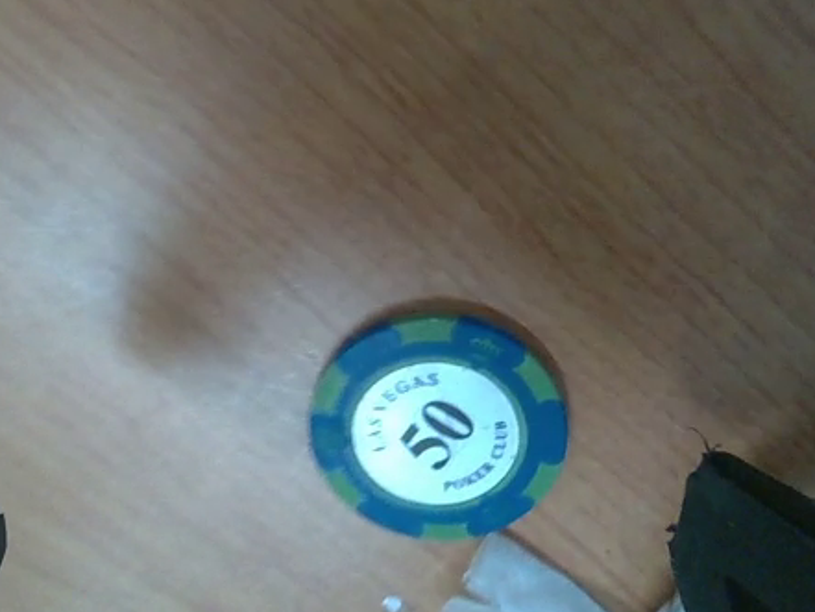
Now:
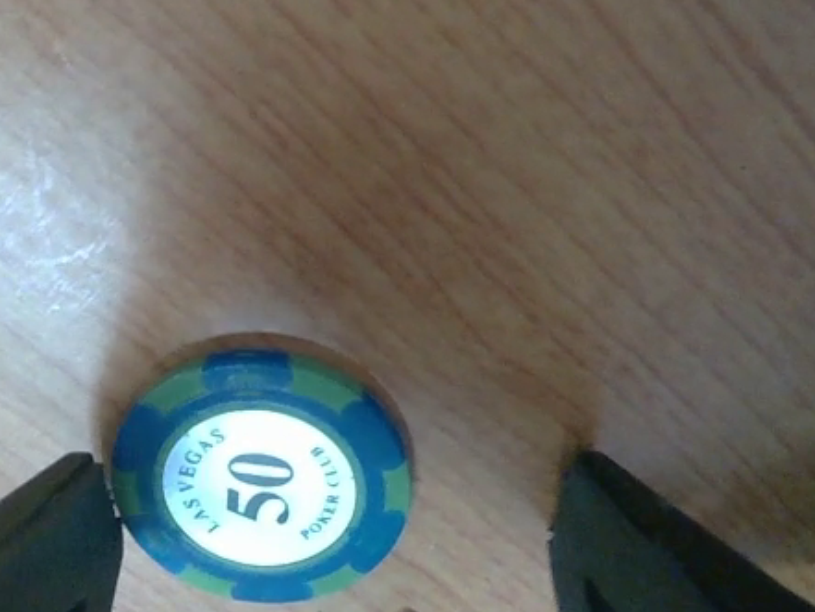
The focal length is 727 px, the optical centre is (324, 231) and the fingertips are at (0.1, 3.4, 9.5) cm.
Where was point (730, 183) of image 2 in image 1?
[781, 128]
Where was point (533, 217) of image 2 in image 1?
[610, 160]
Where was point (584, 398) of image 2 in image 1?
[659, 324]
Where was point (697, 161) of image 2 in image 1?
[750, 110]
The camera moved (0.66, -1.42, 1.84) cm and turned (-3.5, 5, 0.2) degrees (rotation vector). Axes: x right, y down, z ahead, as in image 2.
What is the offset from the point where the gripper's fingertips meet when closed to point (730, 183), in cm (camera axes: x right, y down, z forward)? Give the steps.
In image 1: (781, 128)
Lens distortion: small
Corrected for the turn = (781, 128) rotated by (3.5, -5, -0.2) degrees = (701, 87)
Parallax in y = 87 - 183 = -96 px
Pixels from centre = 87 - 231 = -144 px
Depth = (focal length * move down - pixels from centre * move ahead) / parallax = (727 * (-1.42) - (-144) * 1.84) / (-96) = (-1032.34 - (-264.96)) / (-96) = -767.38 / (-96) = 8.0 cm
Right of the camera = (x - centre x) * depth / focal length = (730 - 324) * 8.0 / 727 = 4.5 cm
Down from the camera = (y - centre y) * depth / focal length = (183 - 231) * 8.0 / 727 = -0.5 cm
Offset = (right, down, depth) - fingertips = (4.5, -0.5, 8.0) - (0.1, 3.4, 9.5) = (4.4, -3.9, -1.5) cm
If I closed now, would that point be between the fingertips? no
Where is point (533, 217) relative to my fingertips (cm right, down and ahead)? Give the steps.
In image 1: (610, 160)
Lens distortion: small
Corrected for the turn = (610, 160) rotated by (3.5, -5, -0.2) degrees = (541, 117)
Parallax in y = 117 - 217 = -100 px
Pixels from centre = 117 - 231 = -114 px
Depth = (focal length * move down - pixels from centre * move ahead) / parallax = (727 * (-1.42) - (-114) * 1.84) / (-100) = (-1032.34 - (-209.76)) / (-100) = -822.58 / (-100) = 8.2 cm
Right of the camera = (x - centre x) * depth / focal length = (533 - 324) * 8.2 / 727 = 2.4 cm
Down from the camera = (y - centre y) * depth / focal length = (217 - 231) * 8.2 / 727 = -0.2 cm
Offset = (right, down, depth) - fingertips = (2.4, -0.2, 8.2) - (0.1, 3.4, 9.5) = (2.3, -3.6, -1.3) cm
If I closed now, would that point be between the fingertips? no
